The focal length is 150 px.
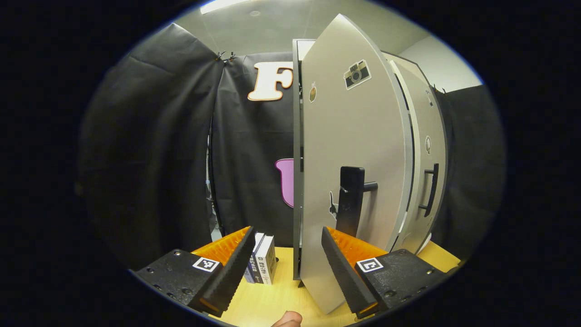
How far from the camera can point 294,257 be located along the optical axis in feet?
1.133

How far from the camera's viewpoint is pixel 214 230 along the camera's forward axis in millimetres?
648

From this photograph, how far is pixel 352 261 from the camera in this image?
7.4cm

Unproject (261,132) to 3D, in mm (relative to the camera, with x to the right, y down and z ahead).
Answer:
(-133, -174, 649)

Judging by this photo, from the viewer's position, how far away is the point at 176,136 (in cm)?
45.2

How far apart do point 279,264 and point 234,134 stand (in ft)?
2.501

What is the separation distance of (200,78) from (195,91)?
0.289 feet

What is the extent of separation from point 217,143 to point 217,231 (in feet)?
1.740

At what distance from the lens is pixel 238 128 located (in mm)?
651

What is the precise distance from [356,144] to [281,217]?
2.018ft

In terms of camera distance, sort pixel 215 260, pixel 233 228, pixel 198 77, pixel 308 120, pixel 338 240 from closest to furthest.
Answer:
1. pixel 215 260
2. pixel 338 240
3. pixel 308 120
4. pixel 198 77
5. pixel 233 228

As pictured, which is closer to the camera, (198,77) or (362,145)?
(362,145)

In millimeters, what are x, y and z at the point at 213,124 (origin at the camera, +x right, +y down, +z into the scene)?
(-378, -231, 620)

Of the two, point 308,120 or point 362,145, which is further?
point 308,120

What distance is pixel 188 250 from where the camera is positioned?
495mm

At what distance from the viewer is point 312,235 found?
286 mm

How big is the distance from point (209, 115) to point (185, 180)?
0.367 m

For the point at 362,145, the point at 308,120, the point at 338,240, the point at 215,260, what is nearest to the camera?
the point at 215,260

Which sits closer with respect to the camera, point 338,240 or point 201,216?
point 338,240

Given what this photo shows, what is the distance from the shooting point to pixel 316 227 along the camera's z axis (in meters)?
0.271

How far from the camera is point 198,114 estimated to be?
0.536 metres

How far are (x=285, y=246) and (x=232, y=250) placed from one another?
74.5 centimetres

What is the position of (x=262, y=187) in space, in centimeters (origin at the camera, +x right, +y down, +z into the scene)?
(-12.8, 11.7, 66.5)
